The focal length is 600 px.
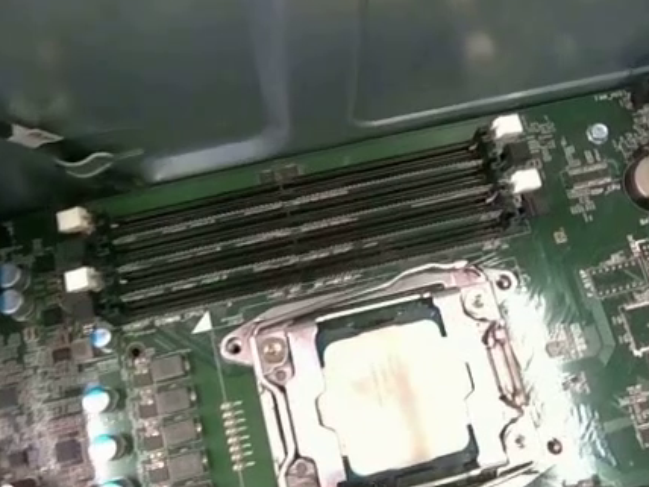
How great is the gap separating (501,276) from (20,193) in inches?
6.48

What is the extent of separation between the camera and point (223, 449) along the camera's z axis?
7.48 inches

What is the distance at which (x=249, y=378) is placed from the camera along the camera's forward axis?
196mm

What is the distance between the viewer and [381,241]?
209 millimetres

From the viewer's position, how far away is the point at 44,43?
143 millimetres

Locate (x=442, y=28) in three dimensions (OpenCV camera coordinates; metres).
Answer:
(0.033, -0.060, 0.171)

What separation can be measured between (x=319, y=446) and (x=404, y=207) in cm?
8.6

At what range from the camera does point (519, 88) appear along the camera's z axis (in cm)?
21.6

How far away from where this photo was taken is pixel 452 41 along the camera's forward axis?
0.179m

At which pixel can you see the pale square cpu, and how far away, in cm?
(387, 402), 18.7 cm

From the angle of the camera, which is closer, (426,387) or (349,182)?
(426,387)

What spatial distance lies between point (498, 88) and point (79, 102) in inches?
5.38

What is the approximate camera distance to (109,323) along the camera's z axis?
19.7cm

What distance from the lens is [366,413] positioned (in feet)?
0.611

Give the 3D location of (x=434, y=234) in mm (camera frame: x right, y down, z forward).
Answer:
(38, -3, 208)

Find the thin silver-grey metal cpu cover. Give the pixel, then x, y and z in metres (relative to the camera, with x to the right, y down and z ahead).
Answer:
(266, 357), at (-0.019, 0.037, 0.192)

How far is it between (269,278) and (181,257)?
0.102 ft

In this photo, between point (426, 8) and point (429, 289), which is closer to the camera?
point (426, 8)

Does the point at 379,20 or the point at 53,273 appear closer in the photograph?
the point at 379,20
